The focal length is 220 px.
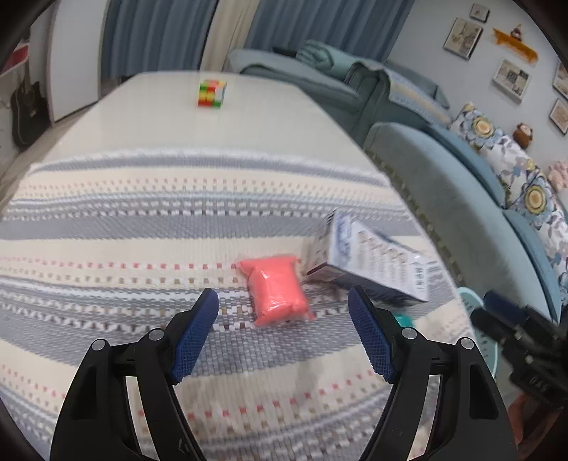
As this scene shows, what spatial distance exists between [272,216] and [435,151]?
960 millimetres

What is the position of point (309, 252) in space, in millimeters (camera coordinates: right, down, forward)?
(25, 19, 221)

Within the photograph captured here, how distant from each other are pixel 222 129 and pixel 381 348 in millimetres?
392

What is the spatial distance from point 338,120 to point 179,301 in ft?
4.114

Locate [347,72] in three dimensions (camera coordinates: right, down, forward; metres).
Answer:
(0.394, -1.016, 1.050)

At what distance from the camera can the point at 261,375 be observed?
139 millimetres

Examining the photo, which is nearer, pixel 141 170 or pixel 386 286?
pixel 386 286

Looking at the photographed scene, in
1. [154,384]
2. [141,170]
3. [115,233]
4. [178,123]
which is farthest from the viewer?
[178,123]

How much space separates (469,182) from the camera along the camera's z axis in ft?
2.261

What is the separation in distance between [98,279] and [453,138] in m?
1.490

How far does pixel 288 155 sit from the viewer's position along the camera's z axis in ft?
1.147

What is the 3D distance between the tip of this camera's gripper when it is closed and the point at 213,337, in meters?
0.072

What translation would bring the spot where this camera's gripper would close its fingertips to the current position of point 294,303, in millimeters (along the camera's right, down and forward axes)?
(8, 17, 28)

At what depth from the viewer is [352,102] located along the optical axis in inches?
40.04

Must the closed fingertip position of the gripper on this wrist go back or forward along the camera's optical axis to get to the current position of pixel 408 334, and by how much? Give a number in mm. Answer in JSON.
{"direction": "back", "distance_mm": 62}

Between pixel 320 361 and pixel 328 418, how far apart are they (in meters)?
0.053

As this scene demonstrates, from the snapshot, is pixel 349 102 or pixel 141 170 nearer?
pixel 141 170

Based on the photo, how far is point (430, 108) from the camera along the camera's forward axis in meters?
0.923

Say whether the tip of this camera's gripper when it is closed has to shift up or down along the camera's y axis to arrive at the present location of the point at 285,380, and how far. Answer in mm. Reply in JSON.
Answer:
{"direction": "down", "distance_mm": 78}

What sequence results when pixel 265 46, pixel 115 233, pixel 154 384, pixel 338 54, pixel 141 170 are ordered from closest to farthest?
pixel 154 384
pixel 115 233
pixel 141 170
pixel 338 54
pixel 265 46

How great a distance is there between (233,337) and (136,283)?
93 mm

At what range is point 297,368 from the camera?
5.90 inches

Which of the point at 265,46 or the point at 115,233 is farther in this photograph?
the point at 265,46

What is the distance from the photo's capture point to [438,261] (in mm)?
297

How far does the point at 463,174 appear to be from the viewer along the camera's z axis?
0.715m

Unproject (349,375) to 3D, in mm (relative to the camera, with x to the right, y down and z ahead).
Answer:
(56, 122, 155)

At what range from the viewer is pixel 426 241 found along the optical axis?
0.320 metres
